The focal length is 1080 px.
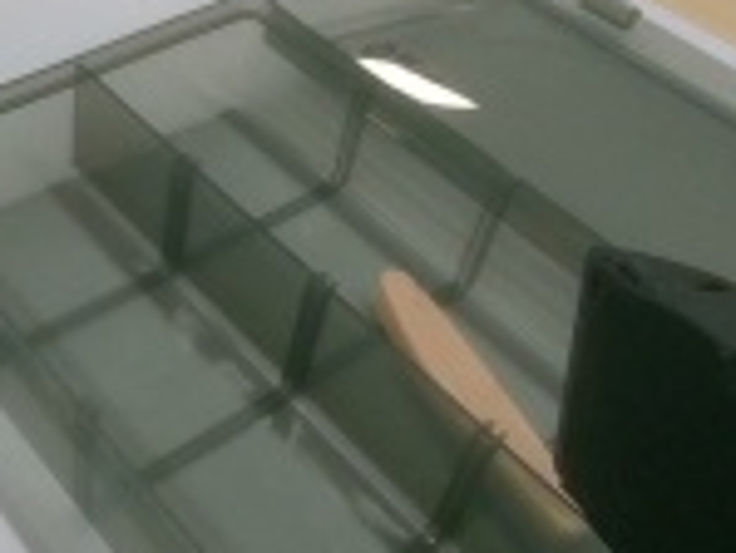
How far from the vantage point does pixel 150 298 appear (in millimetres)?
278

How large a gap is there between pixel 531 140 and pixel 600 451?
0.259m

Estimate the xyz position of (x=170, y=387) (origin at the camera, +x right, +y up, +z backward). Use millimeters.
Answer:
(-48, -27, -261)

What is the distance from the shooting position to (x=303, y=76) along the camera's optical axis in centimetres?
31.8

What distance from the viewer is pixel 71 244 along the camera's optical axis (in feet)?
0.934

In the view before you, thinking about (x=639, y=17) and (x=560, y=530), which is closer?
(x=560, y=530)

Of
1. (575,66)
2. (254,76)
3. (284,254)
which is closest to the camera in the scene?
(284,254)

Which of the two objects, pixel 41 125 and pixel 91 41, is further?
pixel 91 41

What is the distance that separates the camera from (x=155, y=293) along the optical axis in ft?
0.917

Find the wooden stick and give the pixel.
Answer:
[471,382]

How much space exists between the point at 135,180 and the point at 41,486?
0.087 m

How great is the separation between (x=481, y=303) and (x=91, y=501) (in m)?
0.124

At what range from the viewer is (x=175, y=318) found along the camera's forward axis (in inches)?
10.86

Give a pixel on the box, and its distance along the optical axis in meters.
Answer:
(214, 308), 0.279 meters

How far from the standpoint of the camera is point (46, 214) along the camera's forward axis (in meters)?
0.290

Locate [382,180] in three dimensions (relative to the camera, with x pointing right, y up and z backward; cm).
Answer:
(0.3, 2.7, -31.4)

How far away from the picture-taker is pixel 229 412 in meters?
0.260

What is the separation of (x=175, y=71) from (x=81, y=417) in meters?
0.138

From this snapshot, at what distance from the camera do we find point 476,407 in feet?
0.886
